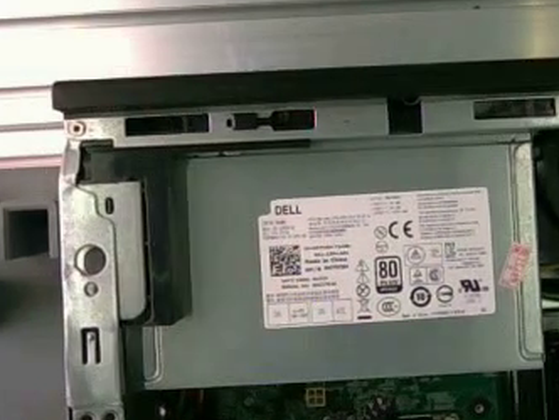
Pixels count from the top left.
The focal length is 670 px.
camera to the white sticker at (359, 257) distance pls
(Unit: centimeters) I'd estimate 22.1 centimeters.
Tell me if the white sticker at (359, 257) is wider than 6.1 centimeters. No
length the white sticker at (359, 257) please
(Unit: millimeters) Probably 76 millimeters.
